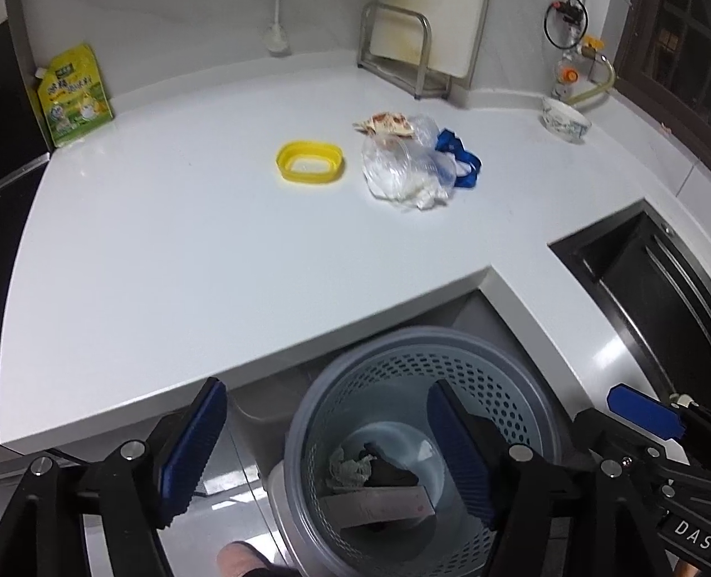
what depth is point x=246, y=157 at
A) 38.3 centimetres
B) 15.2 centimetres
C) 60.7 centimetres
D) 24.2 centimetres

A

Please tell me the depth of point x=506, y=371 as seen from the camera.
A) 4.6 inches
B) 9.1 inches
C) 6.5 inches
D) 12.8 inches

D

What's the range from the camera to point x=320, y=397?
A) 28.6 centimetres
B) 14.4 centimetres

A

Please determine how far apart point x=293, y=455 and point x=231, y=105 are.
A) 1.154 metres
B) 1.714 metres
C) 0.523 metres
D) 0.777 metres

C

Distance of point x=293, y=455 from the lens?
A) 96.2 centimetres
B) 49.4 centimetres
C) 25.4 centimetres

C

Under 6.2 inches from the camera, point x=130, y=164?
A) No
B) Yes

A

